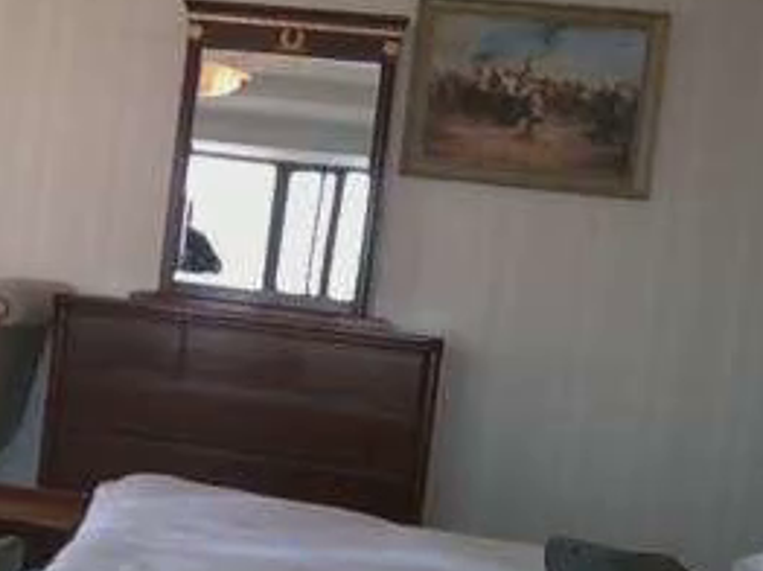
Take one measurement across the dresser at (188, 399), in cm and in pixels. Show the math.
Physical size ≈ 112.7 cm
Edge pixels: (51, 386), (431, 424)
Size in the image = √((431 - 51)² + (424 - 386)²) = 382 px
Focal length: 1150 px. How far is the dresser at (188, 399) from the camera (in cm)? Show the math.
Depth = focal length · physical size / size in the image = 1150 · 112.7 / 382 = 339.3 cm
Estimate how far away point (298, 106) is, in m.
3.797
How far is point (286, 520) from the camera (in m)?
1.691
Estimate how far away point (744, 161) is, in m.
3.645
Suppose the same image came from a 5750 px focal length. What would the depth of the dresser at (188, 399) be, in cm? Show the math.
Depth = focal length · physical size / size in the image = 5750 · 112.7 / 382 = 1696.4 cm
